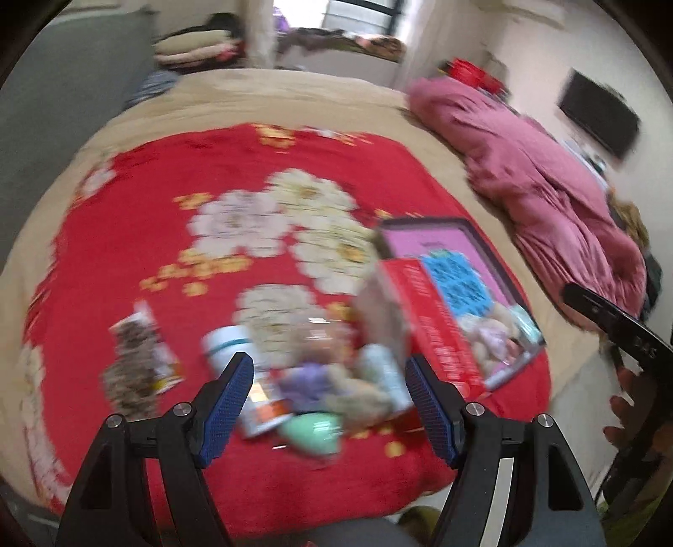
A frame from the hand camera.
How far off is pixel (381, 86) from whoever took this picture, in centimeters? A rough figure will do. Leave out the unit. Answer: 229
Give the depth of pixel (255, 213) relative to the camera. Measure in centimeters. A rough figure will do. Leave out the unit. Answer: 40
Depth reading at pixel (136, 202), in centimeters? A rough figure will do. Leave out the unit. Answer: 36
How do pixel (524, 342) and pixel (202, 123) compare, which is closer to the camera? Answer: pixel (524, 342)
So how far away from us is pixel (404, 138) in this picture, in centimeters? A rough figure will do. Leave out the unit. Answer: 76
What is the distance between the camera and pixel (354, 176), in centimeters? A rough figure will do. Leave out the unit. Answer: 52
Q: distance between pixel (136, 202) and pixel (202, 123), in centimeters? A rough figure will do. Leave out the unit. Answer: 39
